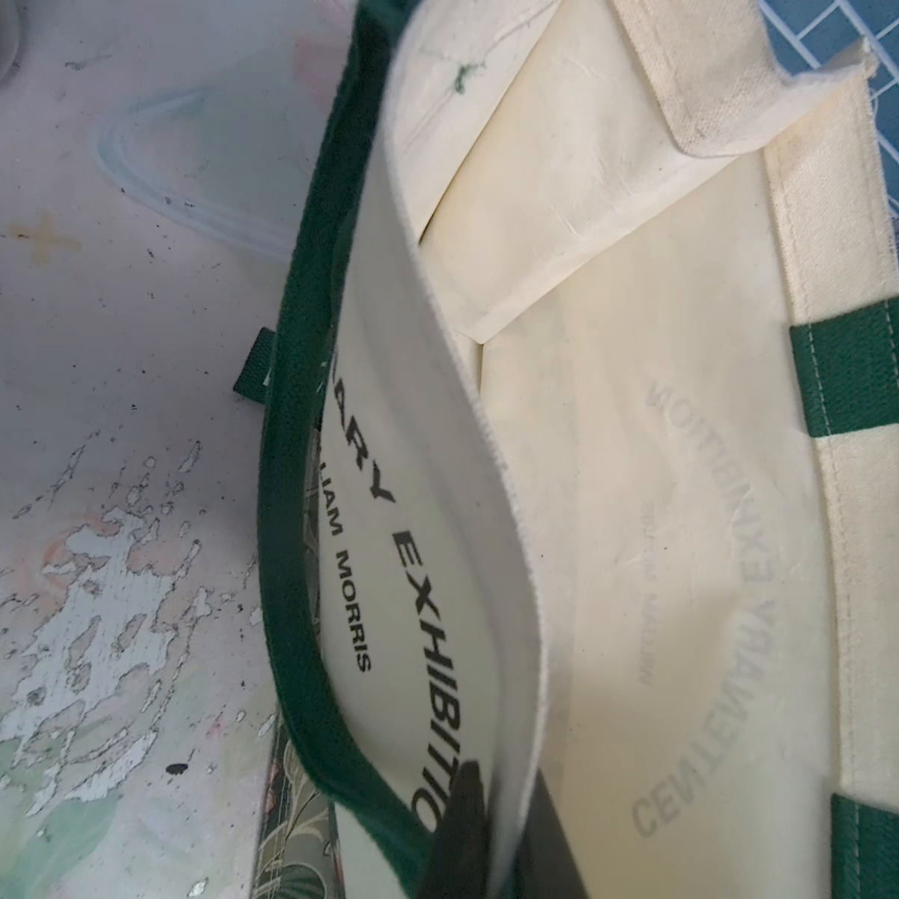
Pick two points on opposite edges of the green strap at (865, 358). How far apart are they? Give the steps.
Real size ≈ 3.6 cm
Opposite edges: (856, 309), (878, 425)
Size in the image = √((878 − 856)² + (425 − 309)²) = 118 px
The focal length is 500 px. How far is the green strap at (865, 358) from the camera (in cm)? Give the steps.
Depth = focal length × real size ÷ size in the image = 500 × 3.6 ÷ 118 = 15.3 cm
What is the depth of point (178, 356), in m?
0.246
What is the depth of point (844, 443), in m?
0.176
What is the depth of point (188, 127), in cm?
26.6
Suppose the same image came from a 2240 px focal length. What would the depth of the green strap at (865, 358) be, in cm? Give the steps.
Depth = focal length × real size ÷ size in the image = 2240 × 3.6 ÷ 118 = 68.3 cm
